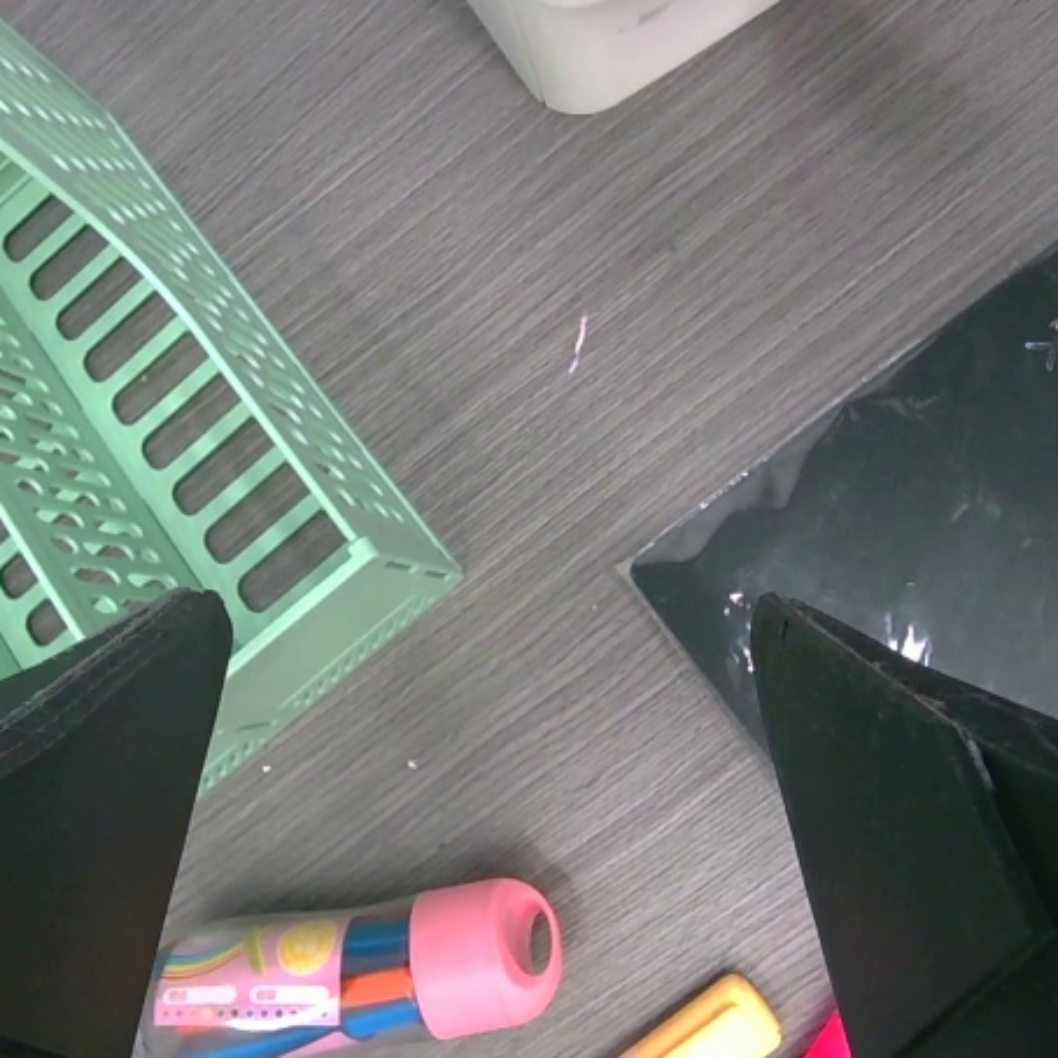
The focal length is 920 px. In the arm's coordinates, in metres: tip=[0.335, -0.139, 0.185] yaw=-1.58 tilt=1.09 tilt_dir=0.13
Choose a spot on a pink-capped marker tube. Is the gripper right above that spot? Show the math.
Pink-capped marker tube: at (450, 963)
Where the gripper would land: (611, 649)
Offset right in the picture ≈ -0.044 m
Offset up in the picture ≈ -0.092 m
Picture right, in the arm's axes = (cos(yaw), sin(yaw)) = (cos(-1.58), sin(-1.58)) = (-0.009, -1.000)
Picture up, in the arm's axes = (-sin(yaw), cos(yaw)) = (1.000, -0.009)
Move = offset right · picture right + offset up · picture up = -0.044 · (-0.009, -1.000) + (-0.092) · (1.000, -0.009) = (-0.092, 0.045) m
Target = tip + move = (0.335, -0.139) + (-0.092, 0.045) = (0.243, -0.094) m
Distance to move = √((-0.092)² + 0.045²) = 0.102 m
Lined up (within 0.02 m)? 0.102 ≥ 0.02, so no
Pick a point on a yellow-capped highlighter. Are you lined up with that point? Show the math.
Yellow-capped highlighter: at (730, 1021)
Where the gripper would land: (611, 649)
Offset right in the picture ≈ 0.034 m
Offset up in the picture ≈ -0.113 m
Picture right, in the arm's axes = (cos(yaw), sin(yaw)) = (cos(-1.58), sin(-1.58)) = (-0.009, -1.000)
Picture up, in the arm's axes = (-sin(yaw), cos(yaw)) = (1.000, -0.009)
Move = offset right · picture right + offset up · picture up = 0.034 · (-0.009, -1.000) + (-0.113) · (1.000, -0.009) = (-0.113, -0.033) m
Target = tip + move = (0.335, -0.139) + (-0.113, -0.033) = (0.222, -0.172) m
Distance to move = √((-0.113)² + (-0.033)²) = 0.118 m
Lined up (within 0.02 m)? 0.118 ≥ 0.02, so no
